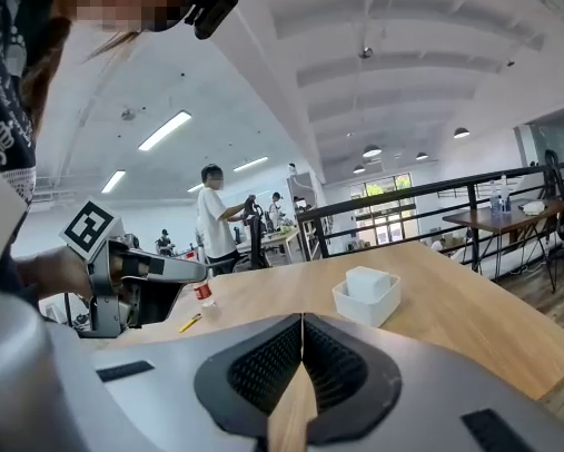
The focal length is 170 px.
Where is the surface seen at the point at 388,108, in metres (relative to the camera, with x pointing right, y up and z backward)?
(2.792, 3.270, -3.529)

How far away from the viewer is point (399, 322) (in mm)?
266

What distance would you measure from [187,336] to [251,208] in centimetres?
127.1

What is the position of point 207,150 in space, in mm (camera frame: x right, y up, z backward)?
(-2356, 2341, -4931)

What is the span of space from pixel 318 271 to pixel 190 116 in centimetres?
279.8

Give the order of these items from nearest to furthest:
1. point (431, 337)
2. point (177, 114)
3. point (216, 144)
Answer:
point (431, 337), point (177, 114), point (216, 144)

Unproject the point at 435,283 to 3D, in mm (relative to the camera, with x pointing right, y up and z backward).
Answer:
(412, -153, -330)

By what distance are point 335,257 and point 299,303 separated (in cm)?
39.4

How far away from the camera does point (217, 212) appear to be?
66.16 inches

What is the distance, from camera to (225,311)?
54.3cm

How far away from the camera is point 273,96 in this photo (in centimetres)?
138.3

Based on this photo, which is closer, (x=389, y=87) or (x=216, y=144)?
(x=389, y=87)

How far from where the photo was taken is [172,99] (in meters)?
2.505

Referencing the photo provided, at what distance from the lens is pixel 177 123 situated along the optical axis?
2168mm

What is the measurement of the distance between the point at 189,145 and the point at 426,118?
7.183 metres

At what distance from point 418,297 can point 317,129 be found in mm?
5321

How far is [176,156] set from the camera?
464.2 centimetres

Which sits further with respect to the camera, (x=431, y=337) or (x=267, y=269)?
(x=267, y=269)

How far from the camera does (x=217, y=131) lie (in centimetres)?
417.2

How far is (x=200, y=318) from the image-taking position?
522 mm

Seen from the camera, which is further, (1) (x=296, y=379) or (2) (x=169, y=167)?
(2) (x=169, y=167)

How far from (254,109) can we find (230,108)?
56.0 centimetres

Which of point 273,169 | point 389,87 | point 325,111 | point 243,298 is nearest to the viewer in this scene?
point 243,298
